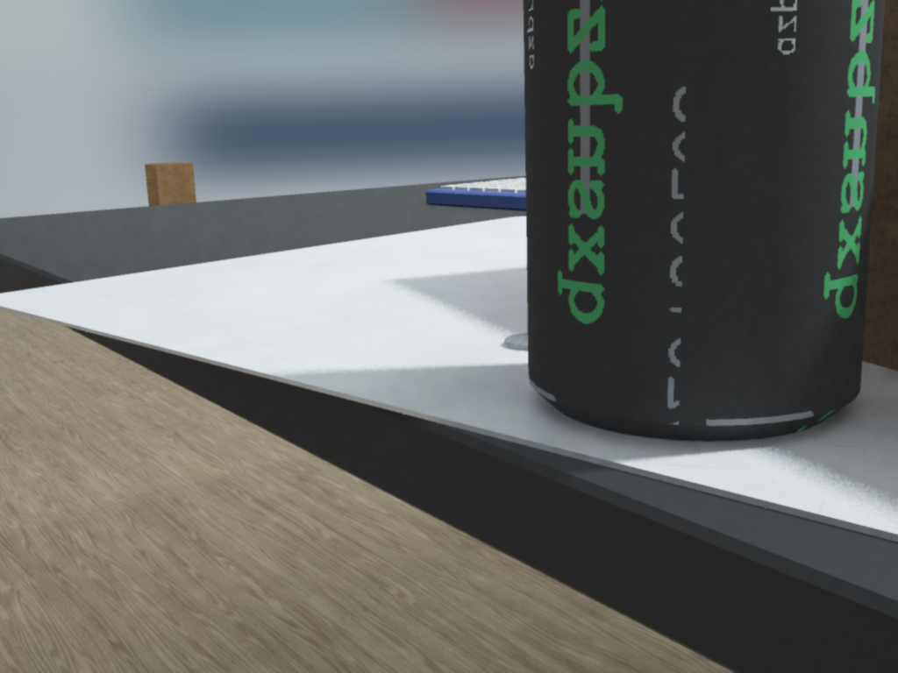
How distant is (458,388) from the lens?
0.971 feet

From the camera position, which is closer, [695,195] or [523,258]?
[695,195]

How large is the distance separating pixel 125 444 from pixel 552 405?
229.4 centimetres

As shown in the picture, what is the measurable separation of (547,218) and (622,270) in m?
0.03

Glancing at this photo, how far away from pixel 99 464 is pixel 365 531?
0.76 metres

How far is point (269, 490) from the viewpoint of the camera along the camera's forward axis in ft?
6.82

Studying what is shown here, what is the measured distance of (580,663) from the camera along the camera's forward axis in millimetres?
1392

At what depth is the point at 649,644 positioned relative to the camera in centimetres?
143.6

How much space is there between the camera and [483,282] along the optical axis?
18.85 inches

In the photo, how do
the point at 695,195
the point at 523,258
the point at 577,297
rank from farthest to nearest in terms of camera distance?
the point at 523,258 → the point at 577,297 → the point at 695,195

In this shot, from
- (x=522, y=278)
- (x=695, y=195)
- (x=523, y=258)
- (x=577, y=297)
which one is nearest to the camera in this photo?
(x=695, y=195)

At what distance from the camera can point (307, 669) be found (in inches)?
55.12

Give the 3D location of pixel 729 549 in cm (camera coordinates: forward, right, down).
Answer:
(19.1, 5.4, 4.1)

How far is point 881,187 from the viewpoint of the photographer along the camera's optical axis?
0.30m

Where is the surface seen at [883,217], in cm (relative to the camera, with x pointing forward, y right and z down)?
(29.9, 13.1, -3.6)

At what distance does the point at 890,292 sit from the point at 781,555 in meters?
0.15

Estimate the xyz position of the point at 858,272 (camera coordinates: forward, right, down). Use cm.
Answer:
(24.3, 10.1, -1.6)

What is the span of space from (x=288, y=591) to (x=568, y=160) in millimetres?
1497

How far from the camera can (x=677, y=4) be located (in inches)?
8.53

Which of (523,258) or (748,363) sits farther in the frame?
(523,258)

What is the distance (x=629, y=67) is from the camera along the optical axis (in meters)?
0.22

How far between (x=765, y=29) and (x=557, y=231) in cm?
6.6
